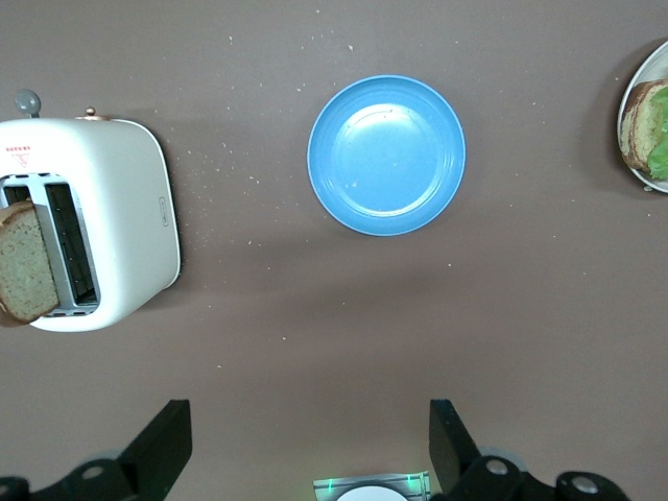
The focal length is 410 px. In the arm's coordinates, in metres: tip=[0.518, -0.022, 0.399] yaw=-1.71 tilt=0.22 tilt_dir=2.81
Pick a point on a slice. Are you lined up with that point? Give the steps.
Slice: at (28, 296)
Going straight down, the gripper lands at: (341, 212)
Error right in the picture ≈ -0.297 m
Error up in the picture ≈ -0.040 m
Picture right, in the arm's axes = (cos(yaw), sin(yaw)) = (cos(-1.71), sin(-1.71)) = (-0.139, -0.990)
Picture up, in the arm's axes = (-sin(yaw), cos(yaw)) = (0.990, -0.139)
Move = error right × picture right + error up × picture up = -0.297 × (-0.139, -0.990) + (-0.040) × (0.990, -0.139) = (0.002, 0.300) m
New position = tip + move = (0.518, -0.022) + (0.002, 0.300) = (0.520, 0.278) m
Length of the move = √(0.002² + 0.300²) = 0.300 m
Lined up (within 0.02 m)? 0.300 ≥ 0.02, so no
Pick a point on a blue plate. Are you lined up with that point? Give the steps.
Blue plate: at (386, 156)
Going straight down, the gripper lands at: (341, 212)
Error right in the picture ≈ 0.059 m
Error up in the picture ≈ 0.072 m
Picture right, in the arm's axes = (cos(yaw), sin(yaw)) = (cos(-1.71), sin(-1.71)) = (-0.139, -0.990)
Picture up, in the arm's axes = (-sin(yaw), cos(yaw)) = (0.990, -0.139)
Move = error right × picture right + error up × picture up = 0.059 × (-0.139, -0.990) + 0.072 × (0.990, -0.139) = (0.063, -0.068) m
New position = tip + move = (0.518, -0.022) + (0.063, -0.068) = (0.581, -0.090) m
Length of the move = √(0.063² + (-0.068)²) = 0.093 m
Lined up (within 0.02 m)? 0.093 ≥ 0.02, so no
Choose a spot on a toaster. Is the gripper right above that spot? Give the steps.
Toaster: at (91, 171)
Going straight down, the gripper lands at: (341, 212)
Error right in the picture ≈ -0.240 m
Error up in the picture ≈ 0.073 m
Picture right, in the arm's axes = (cos(yaw), sin(yaw)) = (cos(-1.71), sin(-1.71)) = (-0.139, -0.990)
Picture up, in the arm's axes = (-sin(yaw), cos(yaw)) = (0.990, -0.139)
Move = error right × picture right + error up × picture up = -0.240 × (-0.139, -0.990) + 0.073 × (0.990, -0.139) = (0.106, 0.227) m
New position = tip + move = (0.518, -0.022) + (0.106, 0.227) = (0.624, 0.205) m
Length of the move = √(0.106² + 0.227²) = 0.251 m
Lined up (within 0.02 m)? 0.251 ≥ 0.02, so no
